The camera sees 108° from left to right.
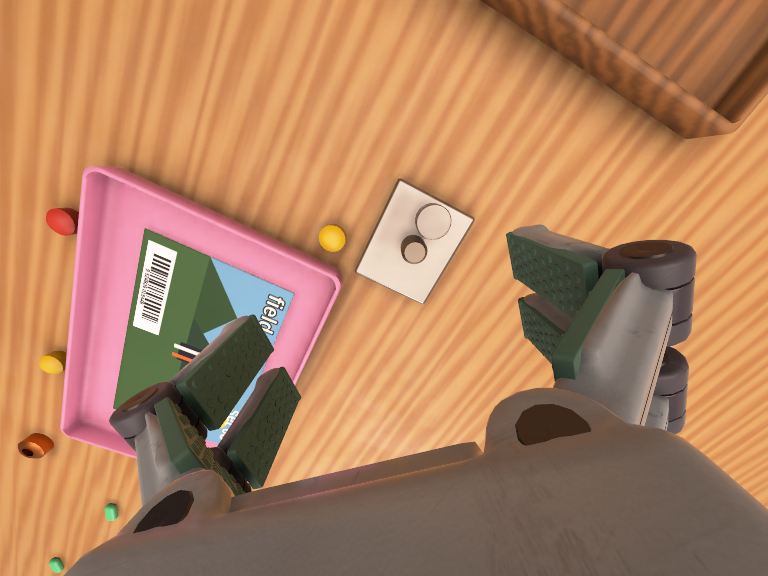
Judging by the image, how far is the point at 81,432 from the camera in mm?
390

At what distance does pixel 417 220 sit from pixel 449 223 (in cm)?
3.1

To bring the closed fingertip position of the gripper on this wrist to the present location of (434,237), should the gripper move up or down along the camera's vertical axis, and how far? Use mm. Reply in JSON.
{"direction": "up", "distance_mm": 67}

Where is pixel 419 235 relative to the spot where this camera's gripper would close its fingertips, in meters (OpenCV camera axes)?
(0.034, -0.071, 0.164)

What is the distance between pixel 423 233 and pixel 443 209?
29 mm

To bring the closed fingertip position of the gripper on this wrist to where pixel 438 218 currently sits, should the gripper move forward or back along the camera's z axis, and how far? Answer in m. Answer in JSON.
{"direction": "forward", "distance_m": 0.142}

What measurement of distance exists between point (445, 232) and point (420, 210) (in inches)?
1.28

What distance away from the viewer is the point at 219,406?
0.094m

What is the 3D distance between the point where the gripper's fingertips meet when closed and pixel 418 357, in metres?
0.251

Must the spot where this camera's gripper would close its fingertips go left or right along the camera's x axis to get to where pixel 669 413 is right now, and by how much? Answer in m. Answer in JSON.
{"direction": "right", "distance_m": 0.070}

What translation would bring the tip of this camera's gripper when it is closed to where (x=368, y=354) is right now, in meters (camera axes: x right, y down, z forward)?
(-0.023, 0.069, 0.235)

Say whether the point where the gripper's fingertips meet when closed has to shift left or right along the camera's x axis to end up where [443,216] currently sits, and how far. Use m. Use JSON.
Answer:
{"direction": "right", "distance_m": 0.054}

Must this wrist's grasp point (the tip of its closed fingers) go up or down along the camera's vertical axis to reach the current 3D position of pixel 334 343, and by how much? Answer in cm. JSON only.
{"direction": "down", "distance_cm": 5.4}

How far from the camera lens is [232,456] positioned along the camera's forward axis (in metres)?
0.095

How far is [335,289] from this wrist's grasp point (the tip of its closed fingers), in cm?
18.0

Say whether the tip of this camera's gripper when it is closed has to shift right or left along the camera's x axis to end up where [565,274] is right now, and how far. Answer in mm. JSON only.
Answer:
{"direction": "right", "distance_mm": 48}

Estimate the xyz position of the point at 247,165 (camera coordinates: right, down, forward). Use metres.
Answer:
(-0.138, -0.123, 0.282)

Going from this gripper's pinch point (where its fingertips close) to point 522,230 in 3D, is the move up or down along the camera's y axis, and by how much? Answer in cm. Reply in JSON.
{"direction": "up", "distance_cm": 3.8}

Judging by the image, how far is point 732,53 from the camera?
23.8 centimetres

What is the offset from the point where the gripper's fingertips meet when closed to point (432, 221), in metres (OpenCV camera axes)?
(0.044, -0.081, 0.143)
